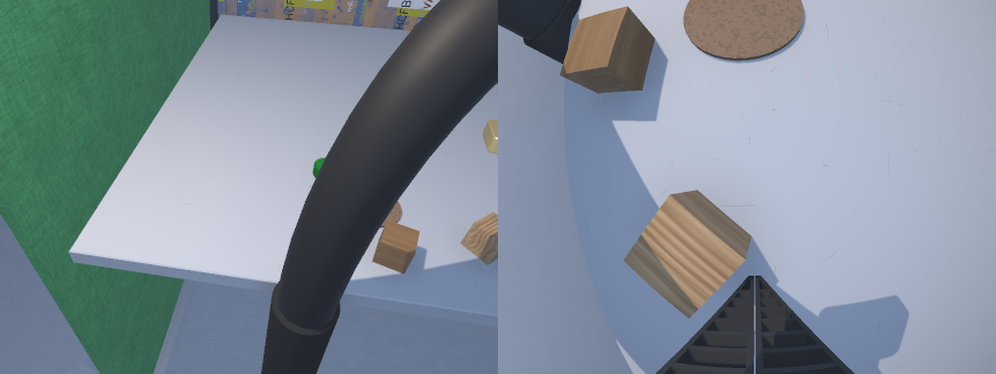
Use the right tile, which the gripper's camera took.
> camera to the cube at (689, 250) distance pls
about 4.4 inches
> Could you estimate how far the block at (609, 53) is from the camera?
about 4.5 inches
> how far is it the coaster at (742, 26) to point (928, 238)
about 8.5 inches
